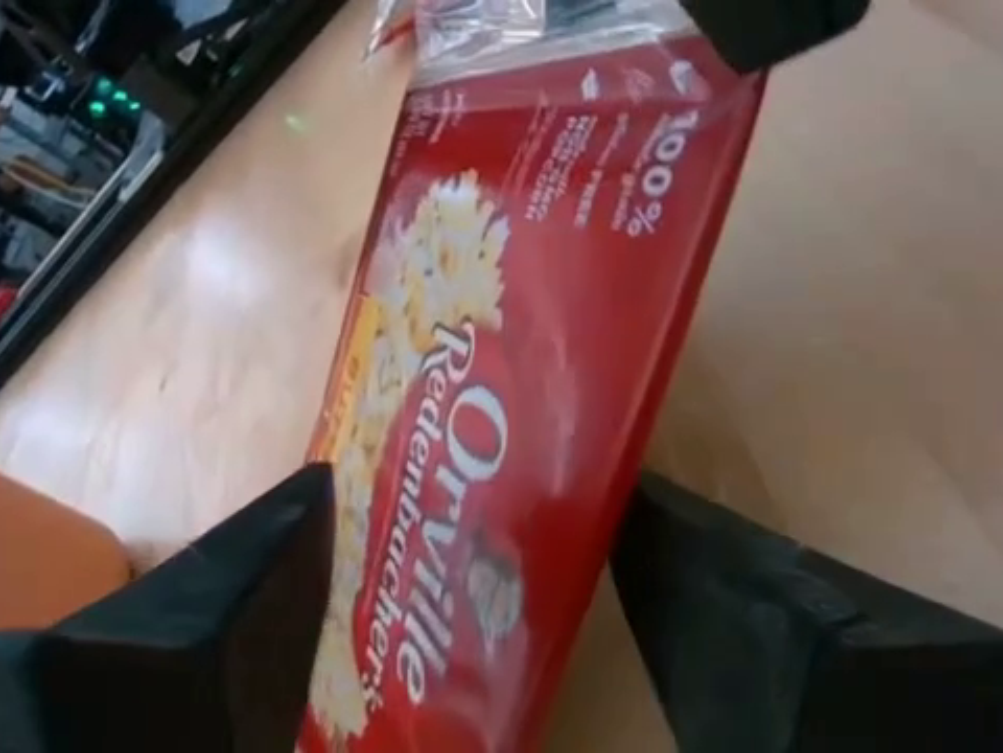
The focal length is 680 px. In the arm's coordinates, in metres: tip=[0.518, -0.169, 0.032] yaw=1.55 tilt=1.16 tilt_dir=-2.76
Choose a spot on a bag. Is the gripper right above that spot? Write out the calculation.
Bag: pixel (533, 377)
Spot straight below the gripper: (475, 501)
Offset right in the image ≈ 0.020 m
Offset up in the image ≈ 0.008 m
Image right, in the arm's axes = (cos(yaw), sin(yaw)) = (cos(1.55), sin(1.55)) = (0.021, 1.000)
Image up, in the arm's axes = (-sin(yaw), cos(yaw)) = (-1.000, 0.021)
Move = offset right · image right + offset up · image up = 0.020 · (0.021, 1.000) + 0.008 · (-1.000, 0.021) = (-0.008, 0.020) m
Target = tip + move = (0.518, -0.169) + (-0.008, 0.020) = (0.510, -0.149) m
Length of the move = √((-0.008)² + 0.020²) = 0.022 m
Lined up (within 0.02 m)? 0.022 ≥ 0.02, so no
